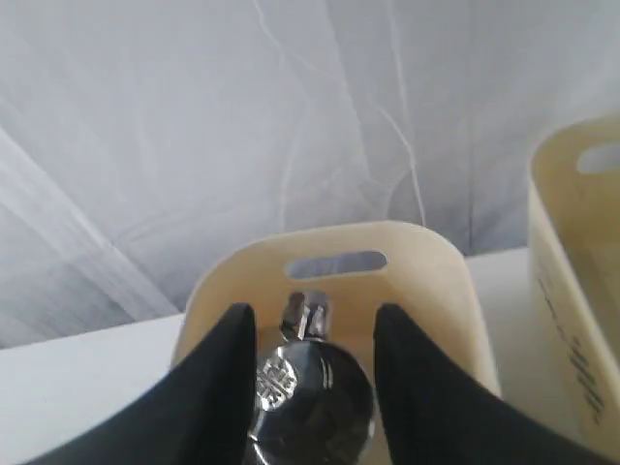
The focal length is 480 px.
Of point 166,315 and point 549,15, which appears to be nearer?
point 549,15

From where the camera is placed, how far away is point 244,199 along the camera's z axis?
1.514 feet

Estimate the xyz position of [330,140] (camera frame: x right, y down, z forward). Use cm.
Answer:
(1.9, -6.0, 41.0)

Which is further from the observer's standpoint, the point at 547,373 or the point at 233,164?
the point at 233,164

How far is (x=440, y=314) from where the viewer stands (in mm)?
339

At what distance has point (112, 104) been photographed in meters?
0.380

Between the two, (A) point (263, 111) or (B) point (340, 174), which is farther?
(B) point (340, 174)

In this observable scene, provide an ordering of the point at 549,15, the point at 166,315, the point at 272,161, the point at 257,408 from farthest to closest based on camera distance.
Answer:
1. the point at 166,315
2. the point at 272,161
3. the point at 549,15
4. the point at 257,408

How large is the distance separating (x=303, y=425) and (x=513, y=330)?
0.227m

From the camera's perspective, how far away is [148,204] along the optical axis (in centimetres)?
46.7

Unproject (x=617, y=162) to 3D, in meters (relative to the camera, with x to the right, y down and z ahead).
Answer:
(0.227, -0.036, 0.354)

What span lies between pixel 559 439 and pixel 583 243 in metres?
0.395

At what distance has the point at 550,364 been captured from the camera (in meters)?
0.364

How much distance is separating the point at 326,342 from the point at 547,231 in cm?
15.0

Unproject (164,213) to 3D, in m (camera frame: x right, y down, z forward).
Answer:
(-0.144, 0.003, 0.476)

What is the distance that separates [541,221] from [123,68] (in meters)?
0.309

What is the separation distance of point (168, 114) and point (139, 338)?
0.763 feet

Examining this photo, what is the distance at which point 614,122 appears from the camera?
12.69 inches

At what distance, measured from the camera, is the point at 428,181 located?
451mm

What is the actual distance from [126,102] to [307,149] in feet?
0.496

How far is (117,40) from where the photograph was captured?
0.341m

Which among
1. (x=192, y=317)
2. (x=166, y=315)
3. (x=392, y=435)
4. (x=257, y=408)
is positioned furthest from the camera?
(x=166, y=315)

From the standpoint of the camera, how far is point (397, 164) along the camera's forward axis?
0.432 meters
